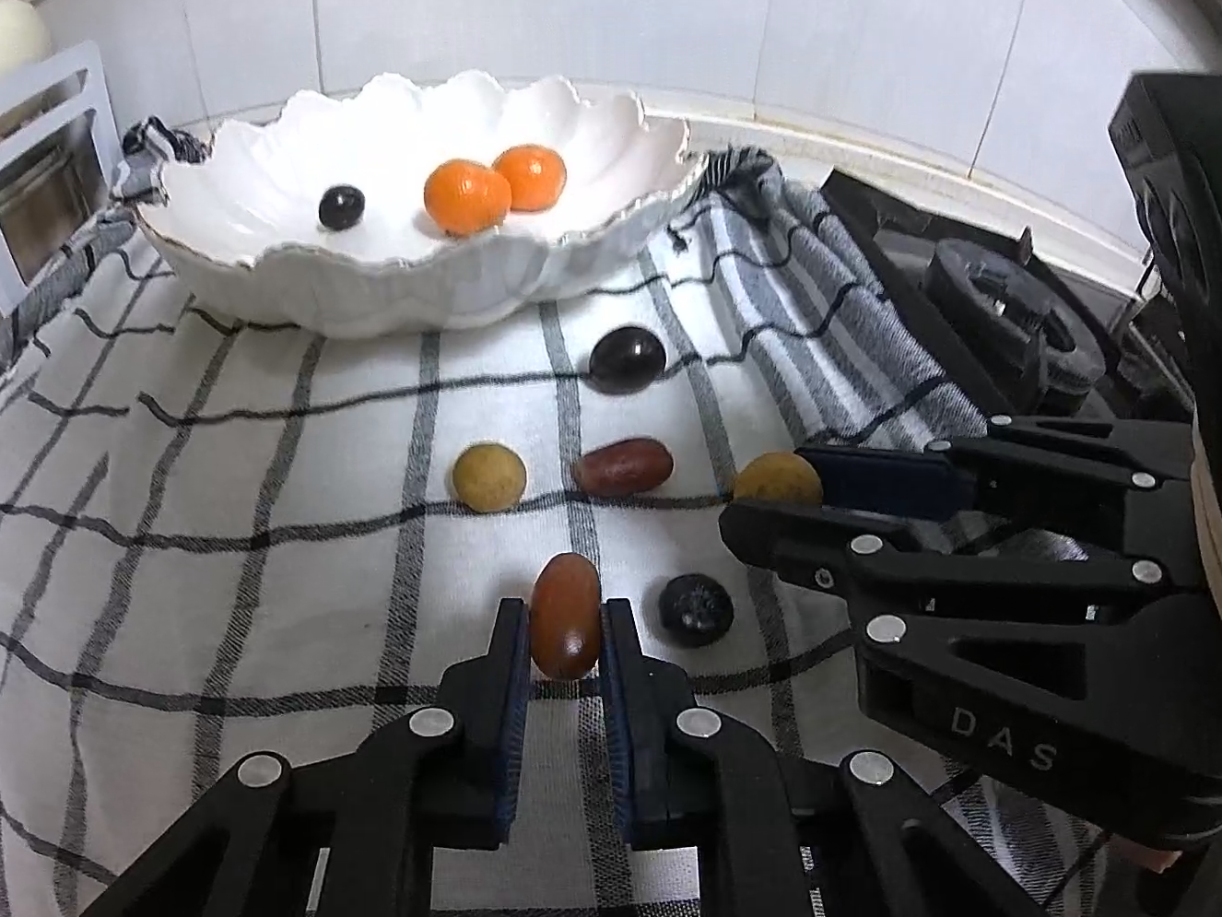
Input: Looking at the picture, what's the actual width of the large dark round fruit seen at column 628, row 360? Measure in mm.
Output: 30 millimeters
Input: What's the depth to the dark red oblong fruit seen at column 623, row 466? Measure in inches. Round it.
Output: 7 inches
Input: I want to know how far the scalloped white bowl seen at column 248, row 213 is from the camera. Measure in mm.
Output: 262 millimeters
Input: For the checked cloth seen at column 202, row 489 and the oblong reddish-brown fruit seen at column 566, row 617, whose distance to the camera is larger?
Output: the checked cloth
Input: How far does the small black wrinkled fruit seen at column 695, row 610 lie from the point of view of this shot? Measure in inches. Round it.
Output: 6 inches
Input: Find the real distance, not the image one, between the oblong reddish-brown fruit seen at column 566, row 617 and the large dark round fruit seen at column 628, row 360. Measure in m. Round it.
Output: 0.12 meters
